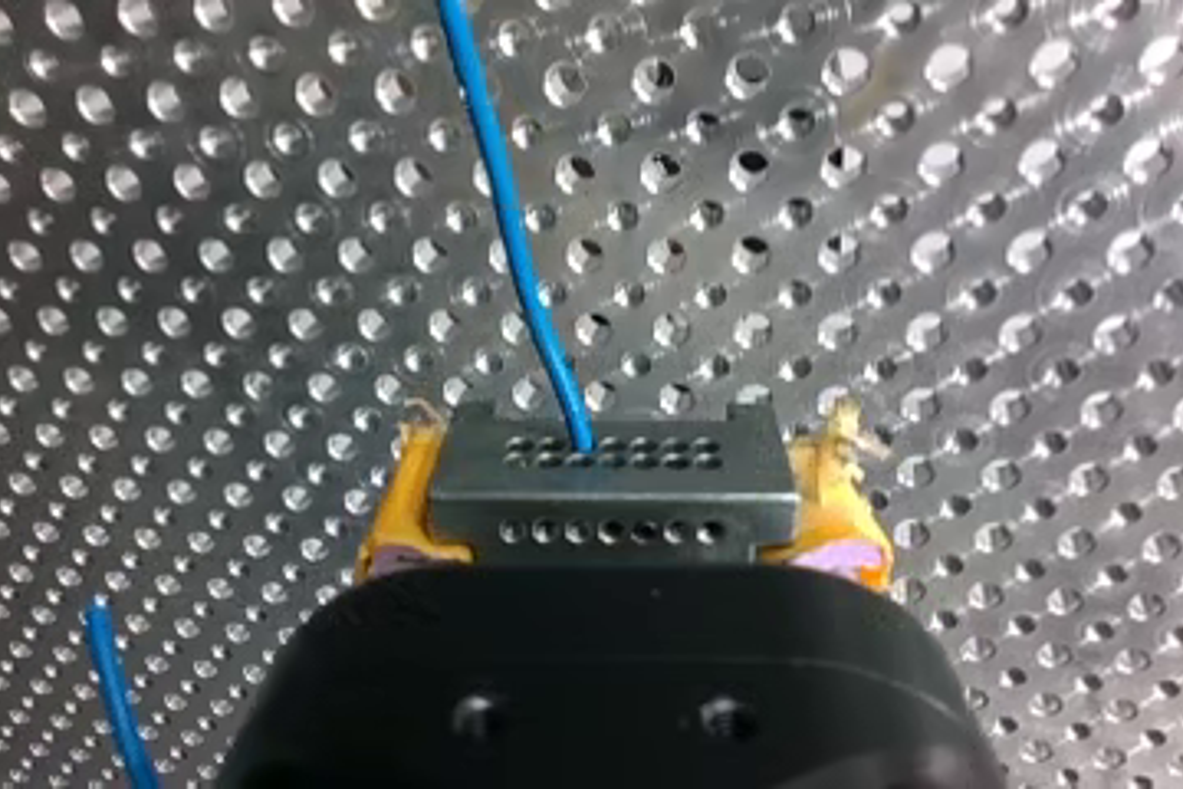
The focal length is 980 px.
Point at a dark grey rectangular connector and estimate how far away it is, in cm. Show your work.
Position in the image: (681, 494)
Endpoints: (432, 484), (793, 484)
Size in pixels = 793 - 432 = 361 px
True size ≈ 4.3 cm
Depth = focal length * true size / size in pixels = 980 * 4.3 / 361 = 11.7 cm
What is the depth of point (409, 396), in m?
0.273
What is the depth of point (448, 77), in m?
0.222
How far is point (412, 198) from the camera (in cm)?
24.0
